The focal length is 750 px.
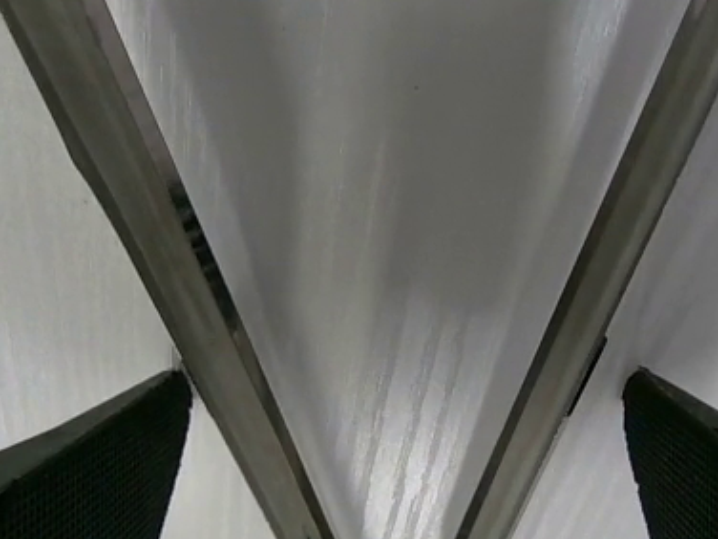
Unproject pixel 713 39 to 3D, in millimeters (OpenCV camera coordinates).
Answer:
(53, -35, 109)

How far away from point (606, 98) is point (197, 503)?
0.122m

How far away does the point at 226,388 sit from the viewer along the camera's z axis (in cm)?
15.0

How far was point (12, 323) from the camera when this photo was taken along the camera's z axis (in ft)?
0.481

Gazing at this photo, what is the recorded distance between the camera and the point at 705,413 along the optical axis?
0.115 m

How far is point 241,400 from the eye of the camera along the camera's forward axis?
0.151m

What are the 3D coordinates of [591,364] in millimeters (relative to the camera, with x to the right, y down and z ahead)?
(45, 18, 143)

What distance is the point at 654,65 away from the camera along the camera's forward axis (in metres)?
0.112

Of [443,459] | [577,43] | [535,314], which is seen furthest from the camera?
[443,459]

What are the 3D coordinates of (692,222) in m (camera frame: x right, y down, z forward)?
(0.058, -0.008, 0.125)

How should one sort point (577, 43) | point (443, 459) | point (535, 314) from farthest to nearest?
1. point (443, 459)
2. point (535, 314)
3. point (577, 43)

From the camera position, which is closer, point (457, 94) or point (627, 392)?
point (457, 94)

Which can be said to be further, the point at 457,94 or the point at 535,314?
the point at 535,314

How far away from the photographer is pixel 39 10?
11.3cm

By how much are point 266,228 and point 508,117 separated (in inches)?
1.79

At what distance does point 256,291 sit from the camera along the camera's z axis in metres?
0.139

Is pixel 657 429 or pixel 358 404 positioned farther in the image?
pixel 358 404

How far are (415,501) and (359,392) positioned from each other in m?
0.034

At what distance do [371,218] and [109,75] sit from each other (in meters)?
0.047

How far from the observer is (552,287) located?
0.134 meters

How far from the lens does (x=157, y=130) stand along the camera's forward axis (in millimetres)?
123
